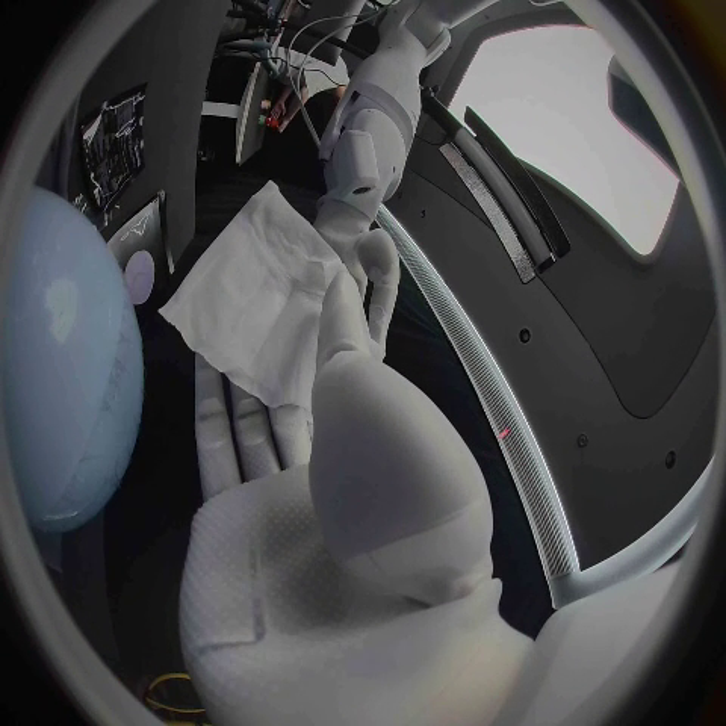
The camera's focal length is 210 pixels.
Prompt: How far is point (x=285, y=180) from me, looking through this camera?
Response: 79.4 inches.

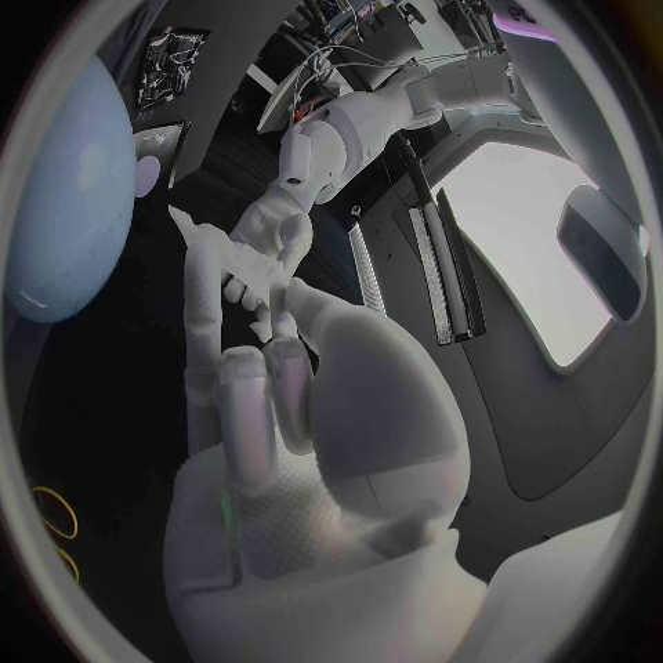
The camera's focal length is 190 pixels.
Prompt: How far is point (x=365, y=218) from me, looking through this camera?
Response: 102.6 inches.

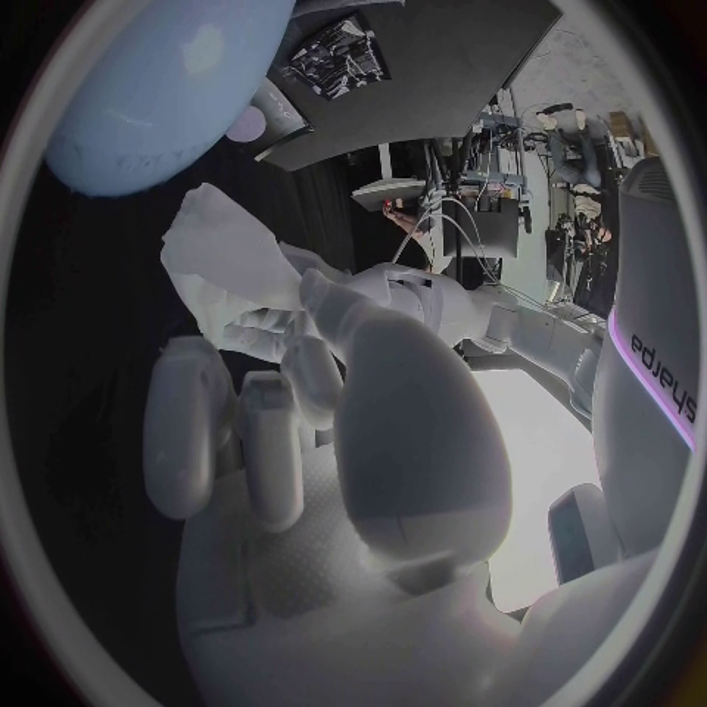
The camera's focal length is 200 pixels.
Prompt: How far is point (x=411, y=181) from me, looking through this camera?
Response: 45.3 inches.

